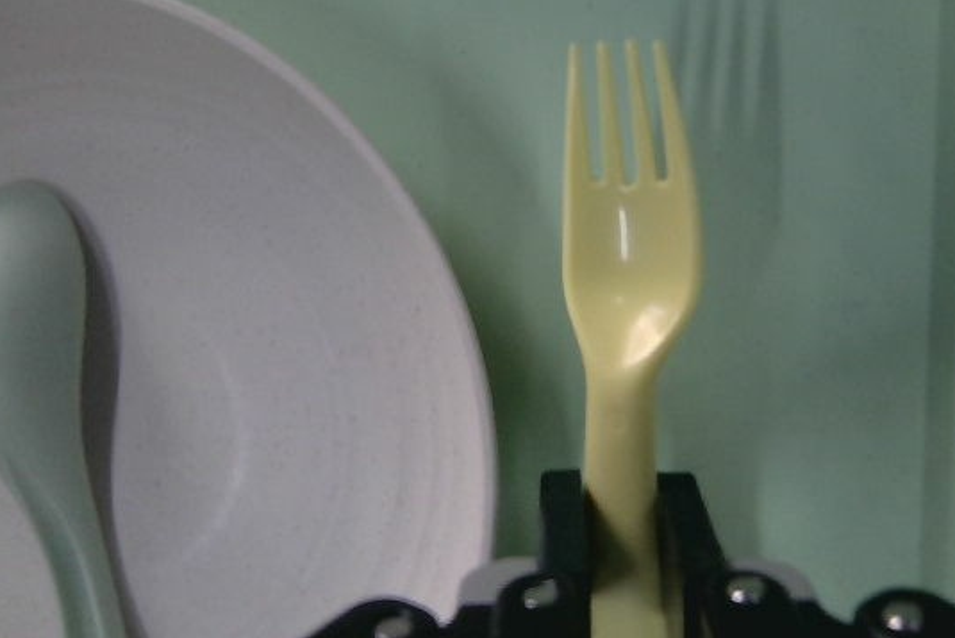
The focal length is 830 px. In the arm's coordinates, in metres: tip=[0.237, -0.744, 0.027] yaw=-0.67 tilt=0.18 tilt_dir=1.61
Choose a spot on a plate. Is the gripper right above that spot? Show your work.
Plate: pixel (290, 444)
Where the gripper would land: (618, 526)
Error right in the picture ≈ -0.076 m
Error up in the picture ≈ 0.012 m
Picture right, in the arm's axes = (cos(yaw), sin(yaw)) = (cos(-0.67), sin(-0.67)) = (0.784, -0.621)
Picture up, in the arm's axes = (-sin(yaw), cos(yaw)) = (0.621, 0.784)
Move = error right × picture right + error up × picture up = -0.076 × (0.784, -0.621) + 0.012 × (0.621, 0.784) = (-0.052, 0.057) m
Target = tip + move = (0.237, -0.744) + (-0.052, 0.057) = (0.185, -0.687) m
Distance to move = √((-0.052)² + 0.057²) = 0.077 m
Lined up (within 0.02 m)? 0.077 ≥ 0.02, so no
